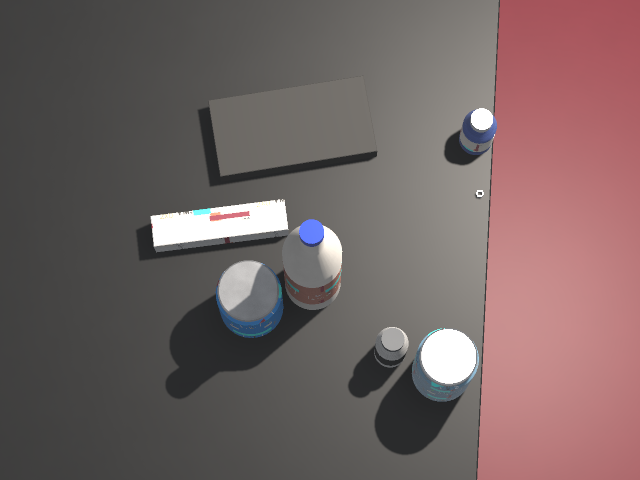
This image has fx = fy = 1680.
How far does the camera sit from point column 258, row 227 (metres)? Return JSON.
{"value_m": 2.28}
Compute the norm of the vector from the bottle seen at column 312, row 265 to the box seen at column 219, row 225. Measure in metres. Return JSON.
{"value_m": 0.24}
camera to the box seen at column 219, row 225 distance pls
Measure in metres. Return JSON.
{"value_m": 2.28}
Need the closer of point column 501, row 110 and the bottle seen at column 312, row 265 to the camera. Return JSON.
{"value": "bottle seen at column 312, row 265"}
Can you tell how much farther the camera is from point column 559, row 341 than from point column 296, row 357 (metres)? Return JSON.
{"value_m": 0.83}
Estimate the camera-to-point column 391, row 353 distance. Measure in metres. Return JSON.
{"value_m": 2.19}
